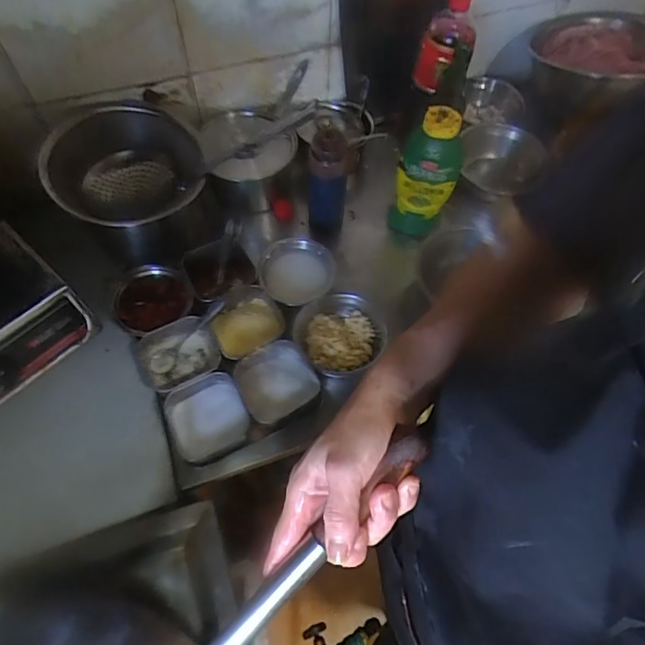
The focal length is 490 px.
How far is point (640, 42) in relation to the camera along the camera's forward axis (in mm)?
903

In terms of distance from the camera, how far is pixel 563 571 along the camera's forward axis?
0.918ft

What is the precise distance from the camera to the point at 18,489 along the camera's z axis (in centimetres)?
67.2

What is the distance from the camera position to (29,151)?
90.6 cm

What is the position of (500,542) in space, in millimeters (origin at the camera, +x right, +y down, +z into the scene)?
(118, 146, 324)

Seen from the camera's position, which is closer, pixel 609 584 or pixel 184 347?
pixel 609 584

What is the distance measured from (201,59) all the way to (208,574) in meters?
0.962

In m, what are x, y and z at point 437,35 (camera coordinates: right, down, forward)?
(0.187, -0.467, 0.795)

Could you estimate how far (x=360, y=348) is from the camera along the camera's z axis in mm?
781

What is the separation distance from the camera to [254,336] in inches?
31.28

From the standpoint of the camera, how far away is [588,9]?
0.987 metres

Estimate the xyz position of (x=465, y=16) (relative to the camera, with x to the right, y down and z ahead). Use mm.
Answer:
(237, -507, 811)

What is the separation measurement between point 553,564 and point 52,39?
92.9 cm

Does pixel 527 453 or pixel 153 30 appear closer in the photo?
pixel 527 453

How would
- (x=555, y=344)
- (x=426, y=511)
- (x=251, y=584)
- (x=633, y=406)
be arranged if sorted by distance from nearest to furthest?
(x=633, y=406)
(x=555, y=344)
(x=426, y=511)
(x=251, y=584)

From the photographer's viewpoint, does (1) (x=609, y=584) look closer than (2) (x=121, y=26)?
Yes

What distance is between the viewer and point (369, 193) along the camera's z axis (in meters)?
1.034

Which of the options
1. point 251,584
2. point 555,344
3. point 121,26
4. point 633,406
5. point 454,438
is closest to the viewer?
point 633,406

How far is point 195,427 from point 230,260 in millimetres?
316

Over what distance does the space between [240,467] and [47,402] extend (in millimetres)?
322

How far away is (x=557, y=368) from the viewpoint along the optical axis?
0.905ft

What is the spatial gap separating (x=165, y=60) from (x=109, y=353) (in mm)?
535

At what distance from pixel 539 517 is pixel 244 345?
56.7 centimetres
